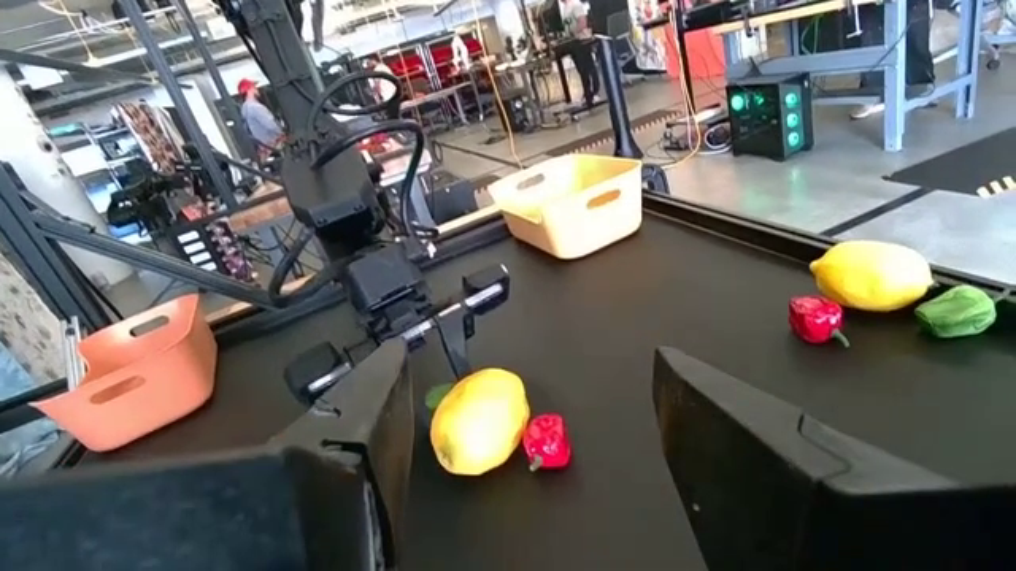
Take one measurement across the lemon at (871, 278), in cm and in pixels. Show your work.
Physical span: about 4.8 cm
Edge pixels: (871, 241), (871, 310)
Span in pixels = 310 - 241 = 69 px
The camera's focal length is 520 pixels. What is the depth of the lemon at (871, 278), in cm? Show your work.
Depth = focal length * physical span / span in pixels = 520 * 4.8 / 69 = 36.2 cm
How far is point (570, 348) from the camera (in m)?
0.442
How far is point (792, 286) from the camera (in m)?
0.426
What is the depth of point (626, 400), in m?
0.359
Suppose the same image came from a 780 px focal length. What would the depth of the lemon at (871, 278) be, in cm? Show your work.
Depth = focal length * physical span / span in pixels = 780 * 4.8 / 69 = 54.3 cm
